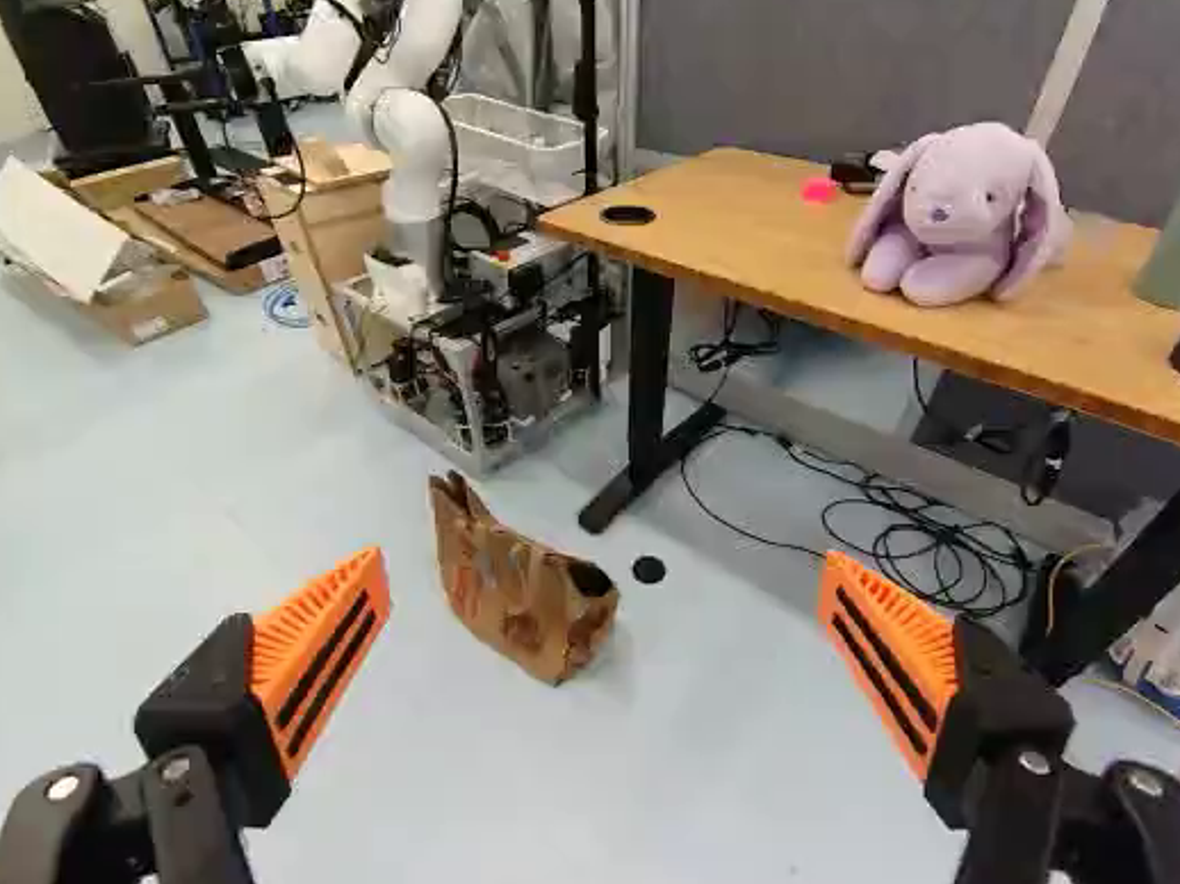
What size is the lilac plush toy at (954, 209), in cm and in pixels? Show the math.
Physical size ≈ 18.2 cm
Edges: (945, 131), (966, 301)
Size in pixels = sqrt((966 - 945)^2 + (301 - 131)^2) = 171 px
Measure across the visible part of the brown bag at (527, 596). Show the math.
Physical size ≈ 35.6 cm
Edges: (435, 535), (600, 645)
Size in pixels = sqrt((600 - 435)^2 + (645 - 535)^2) = 198 px
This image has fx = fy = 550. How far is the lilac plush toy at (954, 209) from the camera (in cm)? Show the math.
Depth = focal length * physical size / size in pixels = 550 * 18.2 / 171 = 58.5 cm
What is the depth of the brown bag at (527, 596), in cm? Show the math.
Depth = focal length * physical size / size in pixels = 550 * 35.6 / 198 = 98.9 cm
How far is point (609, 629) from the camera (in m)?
1.078
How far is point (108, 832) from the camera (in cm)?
10.0
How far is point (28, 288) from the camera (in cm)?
222.4
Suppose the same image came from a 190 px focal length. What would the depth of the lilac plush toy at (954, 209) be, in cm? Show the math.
Depth = focal length * physical size / size in pixels = 190 * 18.2 / 171 = 20.2 cm
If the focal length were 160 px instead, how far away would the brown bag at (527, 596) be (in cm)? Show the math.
Depth = focal length * physical size / size in pixels = 160 * 35.6 / 198 = 28.8 cm
